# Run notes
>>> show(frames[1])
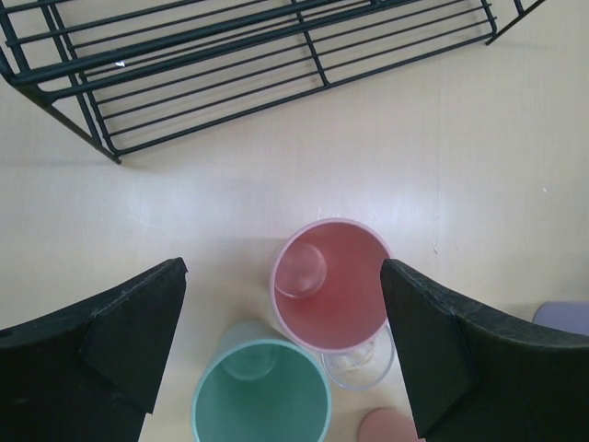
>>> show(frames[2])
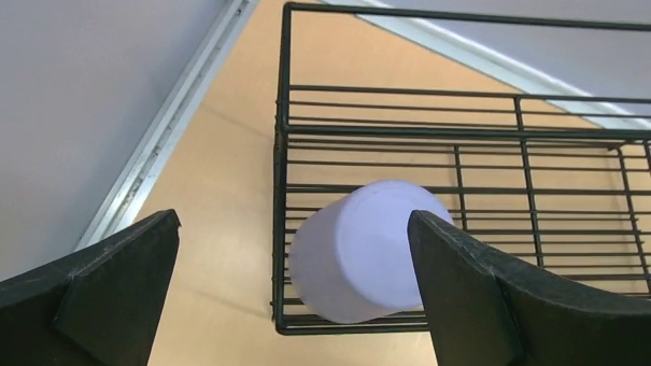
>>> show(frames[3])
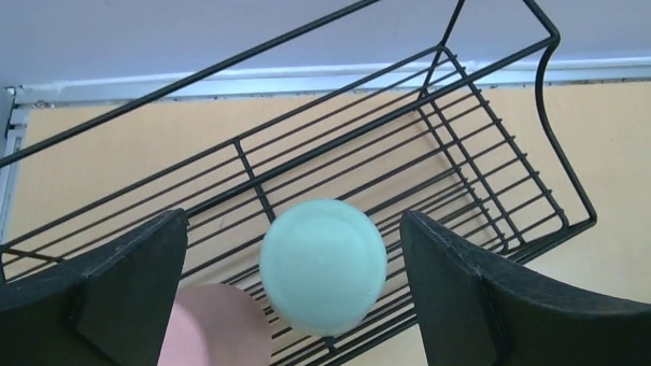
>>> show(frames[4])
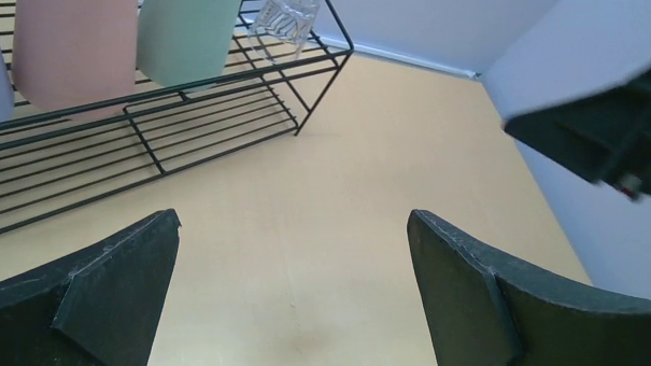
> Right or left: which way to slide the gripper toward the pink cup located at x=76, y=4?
left
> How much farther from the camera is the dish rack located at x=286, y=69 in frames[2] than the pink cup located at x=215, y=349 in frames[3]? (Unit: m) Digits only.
0.045
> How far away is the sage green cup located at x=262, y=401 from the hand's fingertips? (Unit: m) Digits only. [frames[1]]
0.207
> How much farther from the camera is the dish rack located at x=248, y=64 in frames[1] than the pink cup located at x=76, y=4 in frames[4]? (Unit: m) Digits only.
0.107
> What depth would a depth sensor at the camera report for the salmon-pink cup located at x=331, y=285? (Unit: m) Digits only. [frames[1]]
0.335
